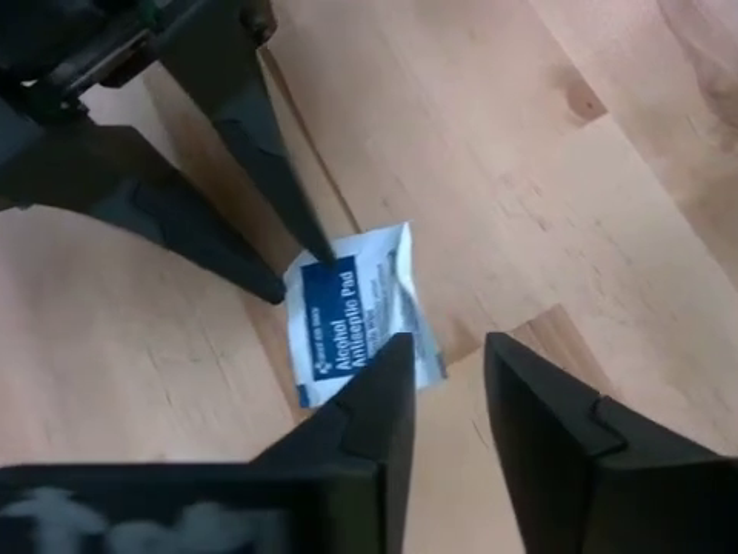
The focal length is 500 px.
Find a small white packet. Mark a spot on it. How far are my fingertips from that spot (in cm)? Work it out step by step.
Where the fingertips would meet: at (461, 361), depth ≈ 10.9 cm
Small white packet: at (351, 300), depth ≈ 15.8 cm
Ahead = object depth − fingertip depth = 15.8 − 10.9 = 4.9 cm
Right of the fingertips ≈ -3.0 cm
Down from the fingertips ≈ -1.1 cm
Distance = √(ahead² + right² + down²) = √(4.9² + (-3.0)² + (-1.1)²) = 5.8 cm
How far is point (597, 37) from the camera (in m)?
0.160
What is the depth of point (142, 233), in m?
0.144
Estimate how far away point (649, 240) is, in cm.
14.6
